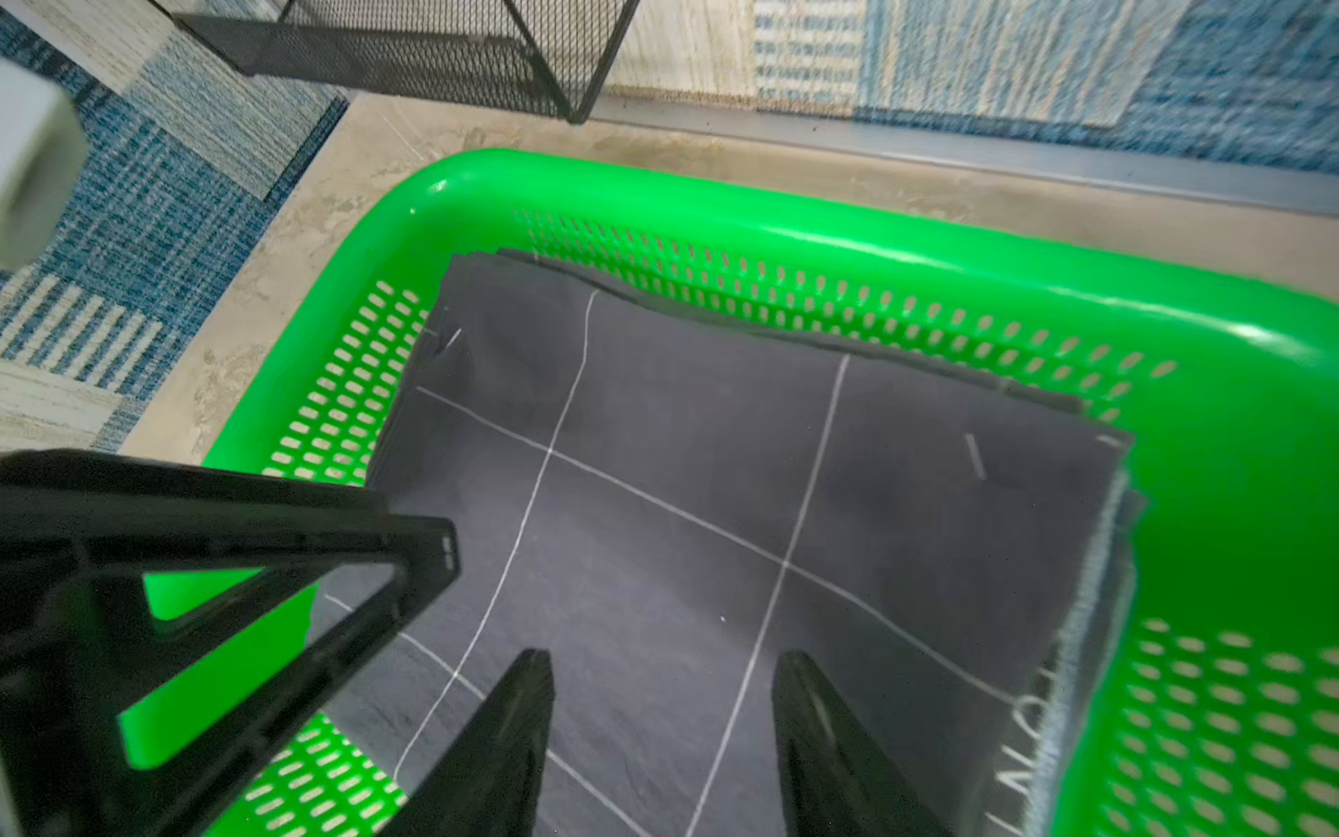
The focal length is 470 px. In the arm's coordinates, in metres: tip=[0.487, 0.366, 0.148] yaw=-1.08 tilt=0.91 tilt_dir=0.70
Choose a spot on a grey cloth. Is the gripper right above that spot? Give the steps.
Grey cloth: pixel (909, 562)
Spot straight below the gripper: (720, 666)
Offset right in the picture ≈ 0.061 m
Offset up in the picture ≈ 0.027 m
Picture right, in the arm's axes = (cos(yaw), sin(yaw)) = (cos(-1.08), sin(-1.08)) = (0.471, -0.882)
Picture up, in the arm's axes = (-sin(yaw), cos(yaw)) = (0.882, 0.471)
Move = offset right * picture right + offset up * picture up = 0.061 * (0.471, -0.882) + 0.027 * (0.882, 0.471) = (0.053, -0.041) m
New position = tip + move = (0.487, 0.366) + (0.053, -0.041) = (0.540, 0.325) m
Length of the move = sqrt(0.053^2 + (-0.041)^2) = 0.067 m
Lined up (within 0.02 m)? 0.067 >= 0.02, so no
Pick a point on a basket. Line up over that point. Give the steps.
Basket: pixel (1197, 358)
Spot straight below the gripper: (720, 666)
Offset right in the picture ≈ 0.135 m
Offset up in the picture ≈ 0.071 m
Picture right, in the arm's axes = (cos(yaw), sin(yaw)) = (cos(-1.08), sin(-1.08)) = (0.471, -0.882)
Picture up, in the arm's axes = (-sin(yaw), cos(yaw)) = (0.882, 0.471)
Move = offset right * picture right + offset up * picture up = 0.135 * (0.471, -0.882) + 0.071 * (0.882, 0.471) = (0.126, -0.086) m
New position = tip + move = (0.487, 0.366) + (0.126, -0.086) = (0.613, 0.280) m
Length of the move = sqrt(0.126^2 + (-0.086)^2) = 0.153 m
Lined up before the move (within 0.02 m)? 0.153 >= 0.02, so no
